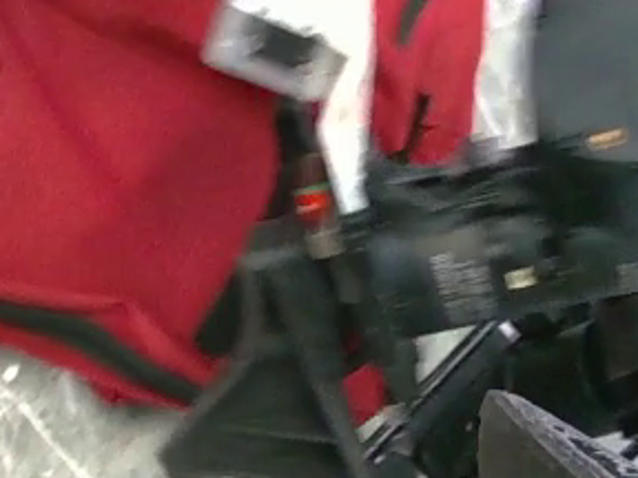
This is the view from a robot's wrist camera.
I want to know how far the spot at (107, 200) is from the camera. ~40.1 cm.
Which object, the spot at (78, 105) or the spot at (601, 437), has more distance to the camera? The spot at (601, 437).
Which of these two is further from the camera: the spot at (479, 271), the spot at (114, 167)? The spot at (114, 167).
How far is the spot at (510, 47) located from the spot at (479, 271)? ~44.6 cm.
